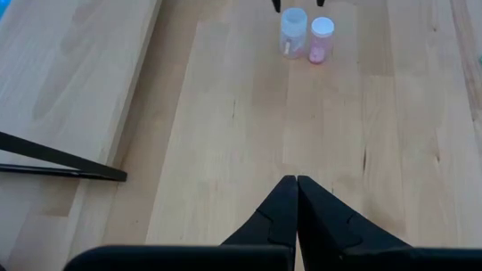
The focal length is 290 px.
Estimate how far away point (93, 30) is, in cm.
36.2
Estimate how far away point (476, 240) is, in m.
0.310
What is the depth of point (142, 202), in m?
0.329
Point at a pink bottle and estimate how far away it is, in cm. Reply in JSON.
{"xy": [322, 26], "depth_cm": 34.2}
